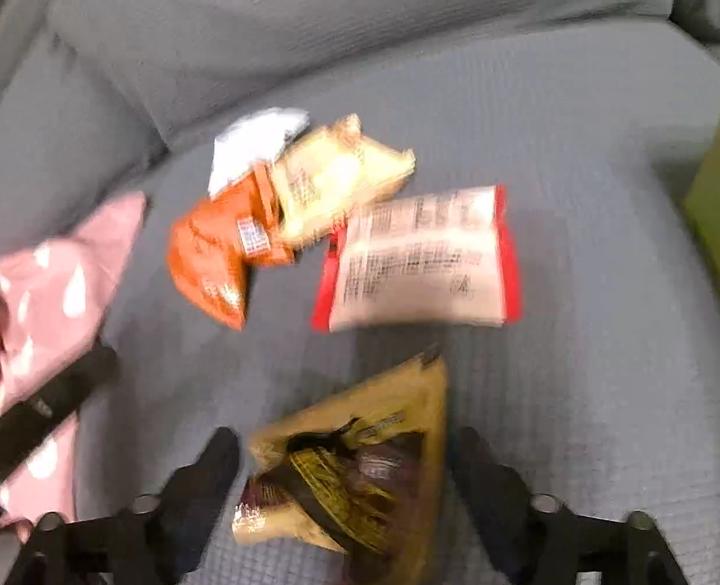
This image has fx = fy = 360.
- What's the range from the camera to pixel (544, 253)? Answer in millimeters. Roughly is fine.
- ~152 millimeters
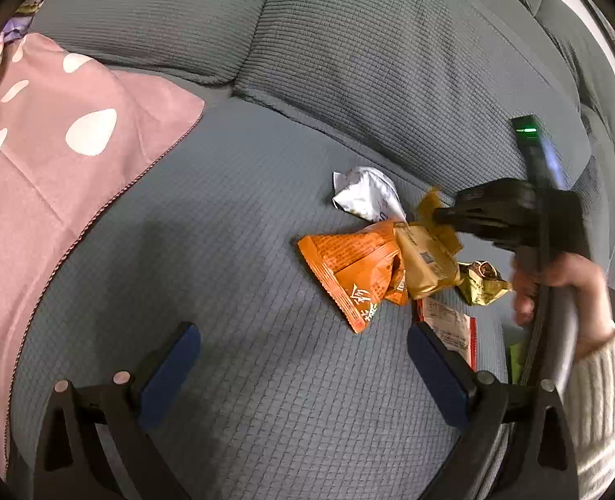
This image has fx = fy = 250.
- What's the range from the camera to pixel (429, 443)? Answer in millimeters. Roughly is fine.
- ~156 millimeters
